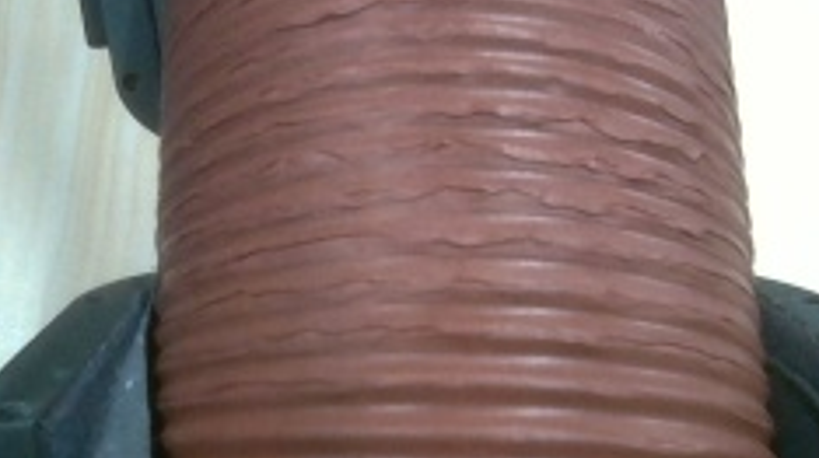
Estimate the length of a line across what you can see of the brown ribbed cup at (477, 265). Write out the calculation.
Actual span: about 6.0 cm
Opposite edges: (162, 265), (750, 265)
Span in pixels = 750 - 162 = 588 px
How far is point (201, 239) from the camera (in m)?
0.07
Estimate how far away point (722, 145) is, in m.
0.08
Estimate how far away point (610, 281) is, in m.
0.07
